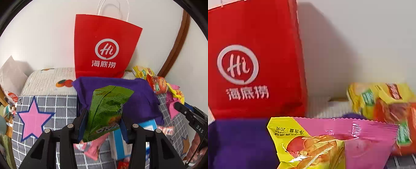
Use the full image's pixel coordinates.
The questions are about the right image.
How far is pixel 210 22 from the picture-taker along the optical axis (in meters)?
0.288

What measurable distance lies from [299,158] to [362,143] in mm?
40

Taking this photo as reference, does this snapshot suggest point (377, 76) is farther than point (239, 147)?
Yes

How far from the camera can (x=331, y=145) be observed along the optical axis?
0.332 feet

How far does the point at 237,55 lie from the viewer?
1.059 feet

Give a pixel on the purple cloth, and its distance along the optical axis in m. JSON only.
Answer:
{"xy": [235, 158], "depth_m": 0.324}

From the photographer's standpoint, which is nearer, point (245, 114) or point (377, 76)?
point (245, 114)

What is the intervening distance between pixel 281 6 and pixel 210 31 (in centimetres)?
13.4

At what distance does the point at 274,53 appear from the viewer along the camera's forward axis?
1.064 feet

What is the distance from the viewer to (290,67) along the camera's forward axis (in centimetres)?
33.9

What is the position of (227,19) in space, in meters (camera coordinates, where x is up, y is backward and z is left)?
(0.119, -0.287, 0.139)

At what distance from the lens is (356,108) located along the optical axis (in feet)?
1.289

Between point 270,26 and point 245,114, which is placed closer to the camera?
point 270,26

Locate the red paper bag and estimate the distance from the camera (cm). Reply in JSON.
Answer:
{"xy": [251, 63], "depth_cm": 33.2}

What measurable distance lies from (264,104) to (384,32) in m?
0.328

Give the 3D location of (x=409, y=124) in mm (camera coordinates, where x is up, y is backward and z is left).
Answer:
(-65, -309, -181)

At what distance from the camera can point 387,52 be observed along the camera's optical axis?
45.1 cm

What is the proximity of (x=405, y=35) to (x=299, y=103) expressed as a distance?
0.315 metres

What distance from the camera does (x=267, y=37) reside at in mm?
308
